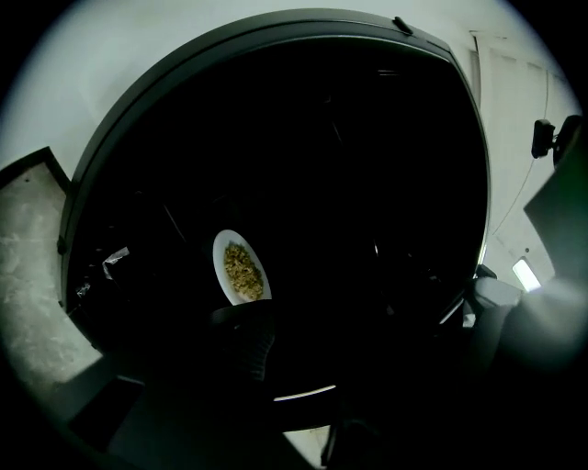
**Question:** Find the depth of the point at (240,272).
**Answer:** The depth is 0.209 m.

